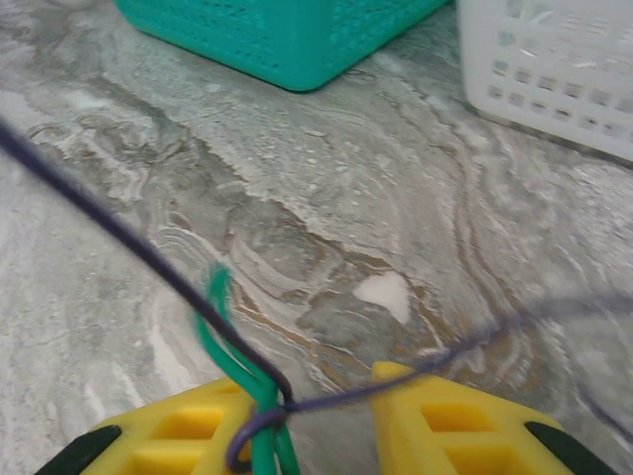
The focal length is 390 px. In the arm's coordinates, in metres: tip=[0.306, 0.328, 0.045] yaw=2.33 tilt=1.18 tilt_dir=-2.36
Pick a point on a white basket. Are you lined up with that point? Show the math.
White basket: pixel (548, 63)
Where the gripper would land if lowered vertically: (327, 421)
Gap right in the picture: about 0.095 m
Gap up in the picture: about 0.121 m
Picture right, in the arm's axes = (cos(yaw), sin(yaw)) = (cos(2.33), sin(2.33)) = (-0.688, 0.725)
Picture up, in the arm's axes = (-sin(yaw), cos(yaw)) = (-0.725, -0.688)
Move = gap right * picture right + gap up * picture up = 0.095 * (-0.688, 0.725) + 0.121 * (-0.725, -0.688) = (-0.153, -0.014) m
Target = tip + move = (0.306, 0.328) + (-0.153, -0.014) = (0.153, 0.314) m
Distance to move = sqrt((-0.153)^2 + (-0.014)^2) = 0.154 m
Lined up (within 0.02 m)? 0.154 >= 0.02, so no
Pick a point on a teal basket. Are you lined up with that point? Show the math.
Teal basket: pixel (295, 45)
Where the gripper would land if lowered vertically: (327, 421)
Gap right in the picture: about -0.011 m
Gap up in the picture: about 0.170 m
Picture right, in the arm's axes = (cos(yaw), sin(yaw)) = (cos(2.33), sin(2.33)) = (-0.688, 0.725)
Picture up, in the arm's axes = (-sin(yaw), cos(yaw)) = (-0.725, -0.688)
Move = gap right * picture right + gap up * picture up = -0.011 * (-0.688, 0.725) + 0.170 * (-0.725, -0.688) = (-0.116, -0.125) m
Target = tip + move = (0.306, 0.328) + (-0.116, -0.125) = (0.190, 0.203) m
Distance to move = sqrt((-0.116)^2 + (-0.125)^2) = 0.171 m
Lined up (within 0.02 m)? 0.171 >= 0.02, so no
